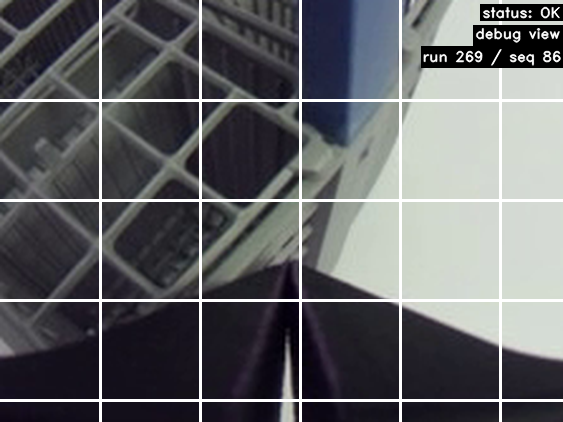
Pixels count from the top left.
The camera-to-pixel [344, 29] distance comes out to 81 mm.
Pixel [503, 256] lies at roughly 223 mm from the camera.
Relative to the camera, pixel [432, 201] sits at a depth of 233 mm.
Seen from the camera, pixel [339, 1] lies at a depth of 77 mm.
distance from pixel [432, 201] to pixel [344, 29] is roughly 163 mm
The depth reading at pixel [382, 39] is 93 mm.
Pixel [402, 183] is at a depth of 236 mm.
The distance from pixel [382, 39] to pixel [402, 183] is 148 mm.
